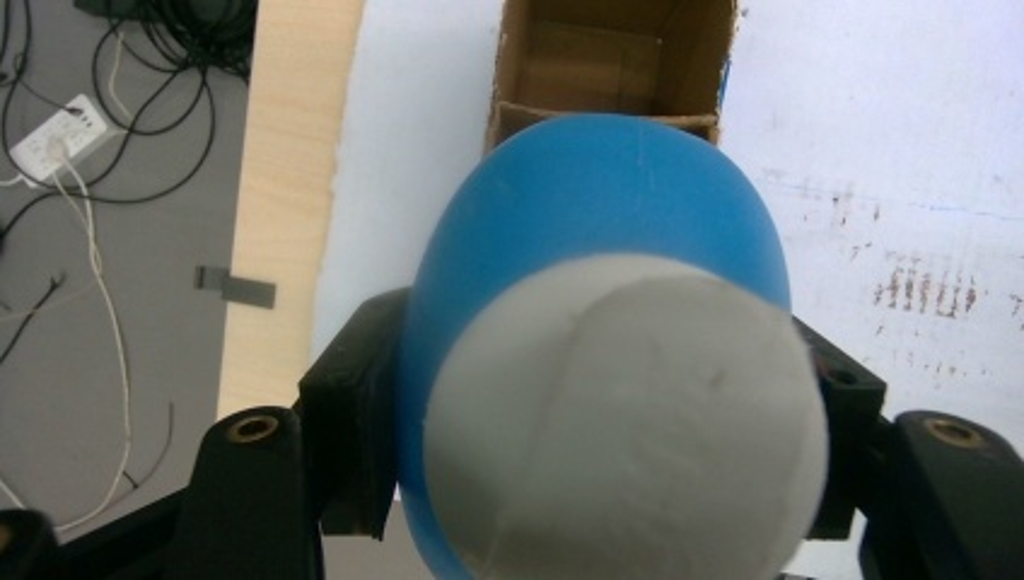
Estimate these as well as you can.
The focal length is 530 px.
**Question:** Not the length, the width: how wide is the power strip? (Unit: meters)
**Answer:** Approximately 0.094 m.

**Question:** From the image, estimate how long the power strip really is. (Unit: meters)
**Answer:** Approximately 0.203 m.

